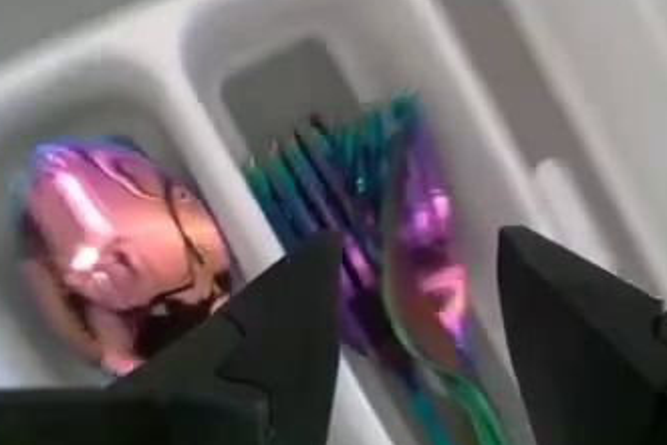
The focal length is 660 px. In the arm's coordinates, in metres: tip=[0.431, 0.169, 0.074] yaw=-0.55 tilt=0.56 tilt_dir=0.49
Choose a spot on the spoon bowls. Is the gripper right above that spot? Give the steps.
Spoon bowls: pixel (107, 234)
Spot straight below the gripper: (317, 251)
Error right in the image ≈ -0.053 m
Error up in the image ≈ 0.005 m
Image right, in the arm's axes = (cos(yaw), sin(yaw)) = (cos(-0.55), sin(-0.55)) = (0.853, -0.523)
Image up, in the arm's axes = (-sin(yaw), cos(yaw)) = (0.523, 0.853)
Move = error right × image right + error up × image up = -0.053 × (0.853, -0.523) + 0.005 × (0.523, 0.853) = (-0.043, 0.032) m
Goal = tip + move = (0.431, 0.169) + (-0.043, 0.032) = (0.388, 0.201) m
Length of the move = √((-0.043)² + 0.032²) = 0.054 m
Lined up (within 0.02 m)? 0.054 ≥ 0.02, so no
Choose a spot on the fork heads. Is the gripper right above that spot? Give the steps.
Fork heads: pixel (385, 228)
Spot straight below the gripper: (317, 251)
Error right in the image ≈ 0.011 m
Error up in the image ≈ 0.007 m
Image right, in the arm's axes = (cos(yaw), sin(yaw)) = (cos(-0.55), sin(-0.55)) = (0.853, -0.523)
Image up, in the arm's axes = (-sin(yaw), cos(yaw)) = (0.523, 0.853)
Move = error right × image right + error up × image up = 0.011 × (0.853, -0.523) + 0.007 × (0.523, 0.853) = (0.013, 0.000) m
Goal = tip + move = (0.431, 0.169) + (0.013, 0.000) = (0.444, 0.169) m
Length of the move = √(0.013² + 0.000²) = 0.013 m
Lined up (within 0.02 m)? 0.013 < 0.02, so yes
